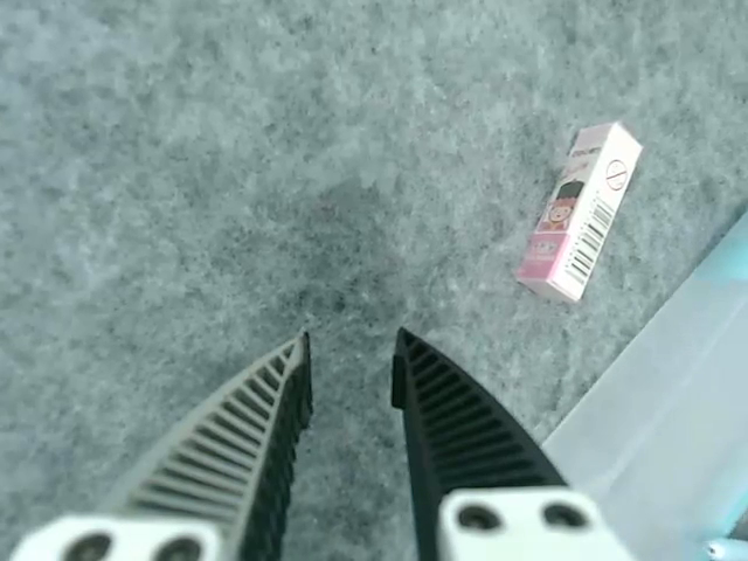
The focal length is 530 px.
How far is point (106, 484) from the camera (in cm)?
13.8
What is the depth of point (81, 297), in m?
0.134
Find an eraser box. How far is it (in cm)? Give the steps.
Position in the image: (579, 210)
Edges: (551, 196), (611, 221)
Size in pixels = √((611 − 551)² + (221 − 196)²) = 65 px
True size ≈ 2.4 cm
Depth = focal length × true size ÷ size in pixels = 530 × 2.4 ÷ 65 = 19.6 cm
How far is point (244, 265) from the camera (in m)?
0.154
